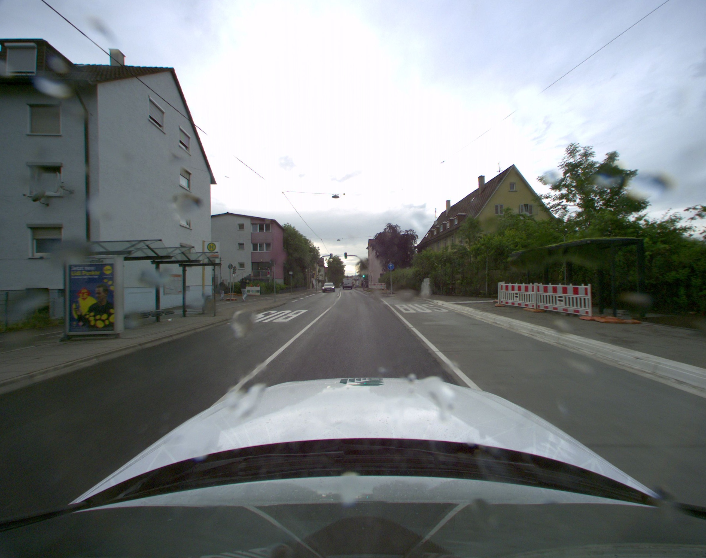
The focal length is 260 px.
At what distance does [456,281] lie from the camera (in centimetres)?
1962

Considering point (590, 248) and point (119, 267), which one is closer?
point (119, 267)

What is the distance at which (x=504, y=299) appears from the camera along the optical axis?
12139 millimetres

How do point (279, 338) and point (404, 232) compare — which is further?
point (404, 232)

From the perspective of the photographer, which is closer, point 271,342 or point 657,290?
point 271,342

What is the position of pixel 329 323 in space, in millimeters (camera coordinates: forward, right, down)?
(9372, -991, 1615)

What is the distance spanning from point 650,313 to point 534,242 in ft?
29.2

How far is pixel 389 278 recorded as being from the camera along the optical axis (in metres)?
40.0

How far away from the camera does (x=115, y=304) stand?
684 centimetres

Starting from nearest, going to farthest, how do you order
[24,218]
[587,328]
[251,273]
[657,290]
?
1. [587,328]
2. [657,290]
3. [24,218]
4. [251,273]

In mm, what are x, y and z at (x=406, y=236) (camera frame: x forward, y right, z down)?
(42697, 7868, -6484)

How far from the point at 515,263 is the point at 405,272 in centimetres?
1395

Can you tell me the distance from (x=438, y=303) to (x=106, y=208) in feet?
56.7

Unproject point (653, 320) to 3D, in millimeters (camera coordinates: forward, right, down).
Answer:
(7327, 8203, 1178)

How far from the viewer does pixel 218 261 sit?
12801mm

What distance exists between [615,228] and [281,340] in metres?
13.9

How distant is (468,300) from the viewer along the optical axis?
629 inches

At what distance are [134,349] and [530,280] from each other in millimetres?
14882

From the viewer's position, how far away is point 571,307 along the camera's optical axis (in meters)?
8.83

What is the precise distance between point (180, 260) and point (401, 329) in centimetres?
842

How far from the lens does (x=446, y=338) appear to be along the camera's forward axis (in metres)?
6.67

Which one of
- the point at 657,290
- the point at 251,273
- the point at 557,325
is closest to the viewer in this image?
the point at 557,325

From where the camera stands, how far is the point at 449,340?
644 cm
